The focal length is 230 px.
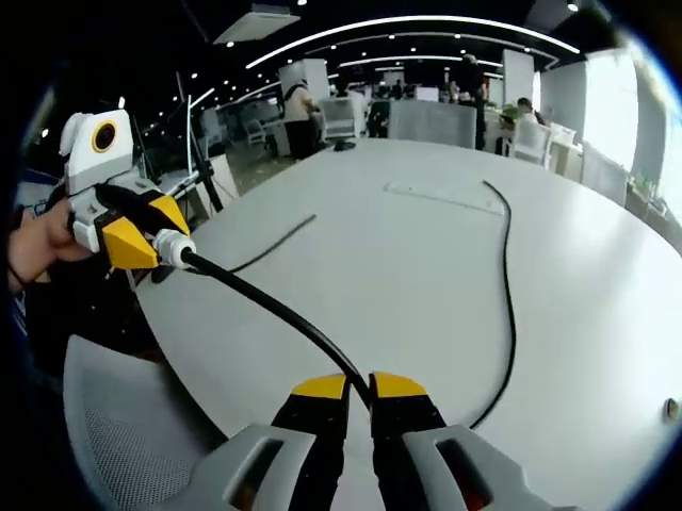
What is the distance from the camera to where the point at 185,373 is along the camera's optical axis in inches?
8.94

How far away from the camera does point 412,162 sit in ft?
2.308

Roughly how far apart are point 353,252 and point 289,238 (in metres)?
0.141

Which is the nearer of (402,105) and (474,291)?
(474,291)

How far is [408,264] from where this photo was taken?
1.112ft

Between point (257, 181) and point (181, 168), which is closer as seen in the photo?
point (181, 168)

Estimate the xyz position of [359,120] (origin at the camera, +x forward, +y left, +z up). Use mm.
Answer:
(2352, -101, 1754)

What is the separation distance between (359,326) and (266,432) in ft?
0.737

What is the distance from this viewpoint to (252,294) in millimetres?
102

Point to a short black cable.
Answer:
(275, 311)

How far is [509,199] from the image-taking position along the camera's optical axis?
46.6 centimetres

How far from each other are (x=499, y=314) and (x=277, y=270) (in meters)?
0.344

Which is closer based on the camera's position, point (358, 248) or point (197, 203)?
point (358, 248)

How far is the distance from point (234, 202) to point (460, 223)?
2.111 feet

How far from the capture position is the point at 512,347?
210 millimetres

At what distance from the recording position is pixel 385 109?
2.257 metres

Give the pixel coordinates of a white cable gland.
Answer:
(173, 250)

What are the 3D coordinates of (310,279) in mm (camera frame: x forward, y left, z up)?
(342, 62, -23)

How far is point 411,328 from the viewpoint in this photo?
25.8 cm
